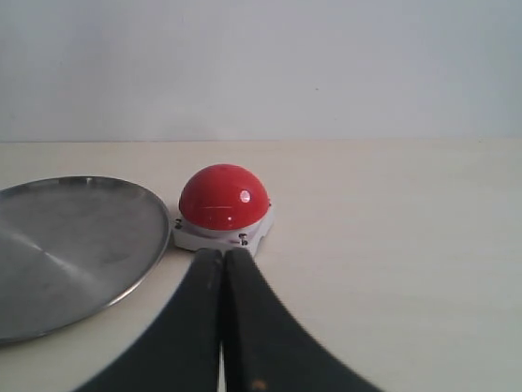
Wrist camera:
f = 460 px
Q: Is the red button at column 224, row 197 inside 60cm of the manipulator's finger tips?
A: Yes.
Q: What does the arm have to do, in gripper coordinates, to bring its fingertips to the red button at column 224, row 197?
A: 0.8cm to the right, 12.4cm down and 30.7cm forward.
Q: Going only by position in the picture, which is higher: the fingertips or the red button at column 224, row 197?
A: The red button at column 224, row 197.
